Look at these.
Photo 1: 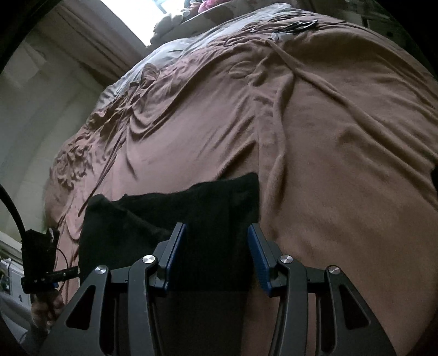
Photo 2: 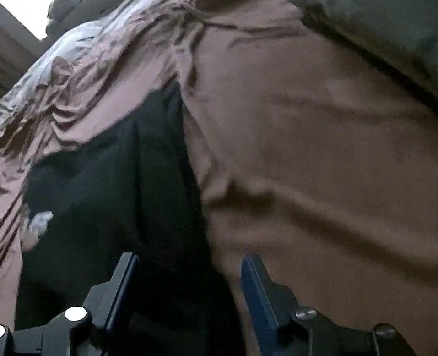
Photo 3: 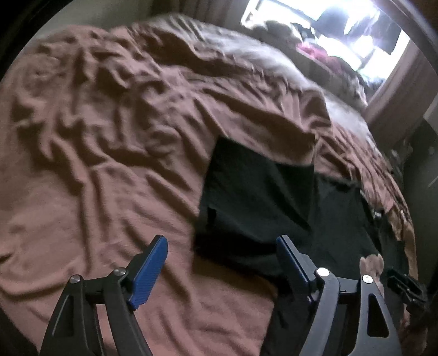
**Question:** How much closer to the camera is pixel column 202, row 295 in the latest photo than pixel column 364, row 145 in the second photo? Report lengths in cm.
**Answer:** 4.9 centimetres

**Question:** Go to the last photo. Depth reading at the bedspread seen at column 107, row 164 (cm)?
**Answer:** 18.9 centimetres

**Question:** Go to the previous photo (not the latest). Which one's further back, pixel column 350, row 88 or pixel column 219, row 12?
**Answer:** Pixel column 219, row 12

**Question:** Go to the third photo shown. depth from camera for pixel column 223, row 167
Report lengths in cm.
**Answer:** 23.7 centimetres

